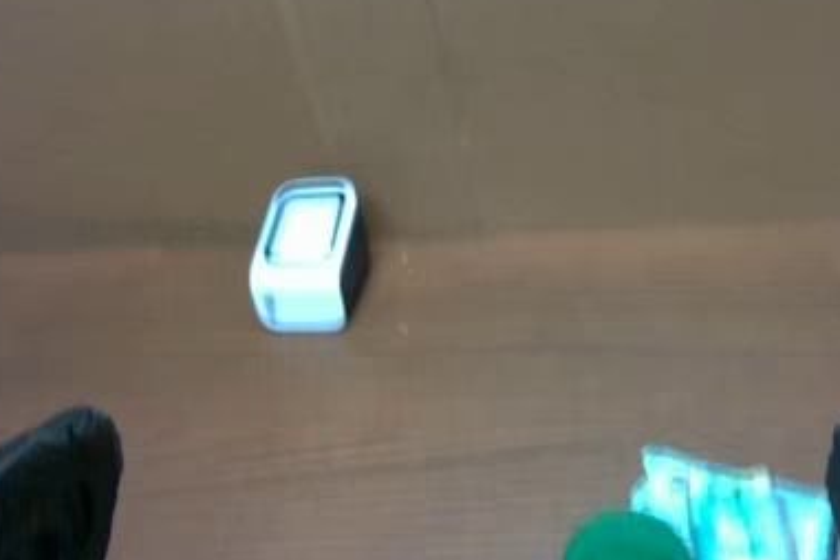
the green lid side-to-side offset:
Right 6.9 centimeters
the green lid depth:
36.7 centimeters
